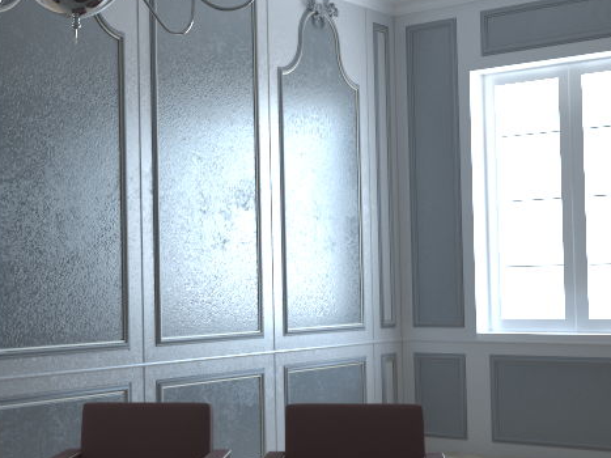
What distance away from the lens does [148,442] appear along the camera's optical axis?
3.87 meters

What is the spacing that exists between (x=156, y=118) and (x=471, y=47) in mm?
2388

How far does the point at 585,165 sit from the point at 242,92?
6.87 ft

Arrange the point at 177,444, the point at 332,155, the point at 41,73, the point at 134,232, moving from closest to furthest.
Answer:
1. the point at 177,444
2. the point at 41,73
3. the point at 134,232
4. the point at 332,155

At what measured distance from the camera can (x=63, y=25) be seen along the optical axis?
16.2 ft

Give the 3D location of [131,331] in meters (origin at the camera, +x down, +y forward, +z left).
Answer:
(0.47, 5.22, 0.79)

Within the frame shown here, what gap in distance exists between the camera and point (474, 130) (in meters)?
7.04

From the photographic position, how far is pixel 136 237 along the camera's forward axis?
528 centimetres

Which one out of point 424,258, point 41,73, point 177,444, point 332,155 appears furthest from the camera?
point 424,258

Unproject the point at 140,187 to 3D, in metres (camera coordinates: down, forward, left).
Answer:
(-0.19, 5.32, 0.76)

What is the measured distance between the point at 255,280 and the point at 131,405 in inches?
84.9

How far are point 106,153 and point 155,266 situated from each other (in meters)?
0.59

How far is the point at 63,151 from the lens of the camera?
4.91 metres

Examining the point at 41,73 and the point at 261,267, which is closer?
the point at 41,73

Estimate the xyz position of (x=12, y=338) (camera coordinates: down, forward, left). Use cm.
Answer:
(45, 463, 119)

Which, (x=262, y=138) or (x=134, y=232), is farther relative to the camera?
(x=262, y=138)

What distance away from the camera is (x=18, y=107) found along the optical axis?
4711 millimetres

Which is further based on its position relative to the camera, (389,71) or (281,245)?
(389,71)

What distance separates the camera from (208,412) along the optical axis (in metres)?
3.89

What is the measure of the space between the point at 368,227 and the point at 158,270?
1920mm

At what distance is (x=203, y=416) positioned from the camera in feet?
12.7

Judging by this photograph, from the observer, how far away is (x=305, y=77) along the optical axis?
21.3 ft

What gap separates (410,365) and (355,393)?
565 mm
